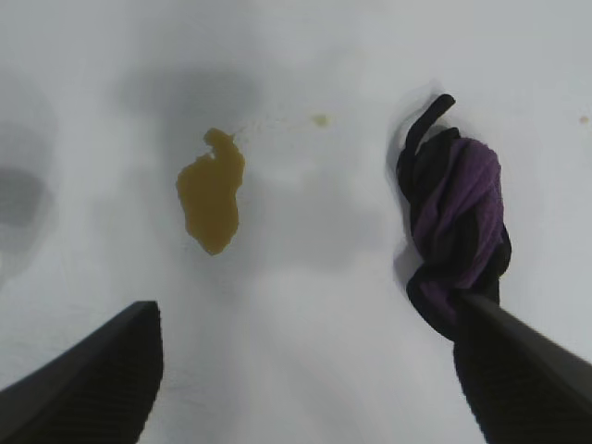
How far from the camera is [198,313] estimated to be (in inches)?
11.62

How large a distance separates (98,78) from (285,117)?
134 mm

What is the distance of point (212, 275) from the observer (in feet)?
0.965

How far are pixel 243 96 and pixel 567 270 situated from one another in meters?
0.205

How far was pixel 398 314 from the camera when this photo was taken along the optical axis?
26.5 centimetres

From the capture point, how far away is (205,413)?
0.954ft

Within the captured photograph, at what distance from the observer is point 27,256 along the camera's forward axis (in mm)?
327

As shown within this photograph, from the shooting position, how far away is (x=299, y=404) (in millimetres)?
277

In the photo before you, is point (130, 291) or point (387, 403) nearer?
point (387, 403)

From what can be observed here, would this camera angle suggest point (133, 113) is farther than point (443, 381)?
Yes

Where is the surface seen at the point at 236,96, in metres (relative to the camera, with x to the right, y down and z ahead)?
(-0.039, -0.071, 0.295)

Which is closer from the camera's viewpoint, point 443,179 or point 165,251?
point 443,179

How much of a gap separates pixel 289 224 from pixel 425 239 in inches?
3.15

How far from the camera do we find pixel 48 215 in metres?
0.325

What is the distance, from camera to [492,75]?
25.7cm

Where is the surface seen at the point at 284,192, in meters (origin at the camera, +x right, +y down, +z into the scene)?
(-0.009, -0.011, 0.285)

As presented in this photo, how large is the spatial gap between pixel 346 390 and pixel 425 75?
18.3cm

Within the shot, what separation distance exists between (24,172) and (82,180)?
0.047 m

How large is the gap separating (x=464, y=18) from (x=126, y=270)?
25.3 cm

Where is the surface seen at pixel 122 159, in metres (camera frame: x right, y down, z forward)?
(-0.116, -0.034, 0.314)

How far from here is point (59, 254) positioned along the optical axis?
1.054ft
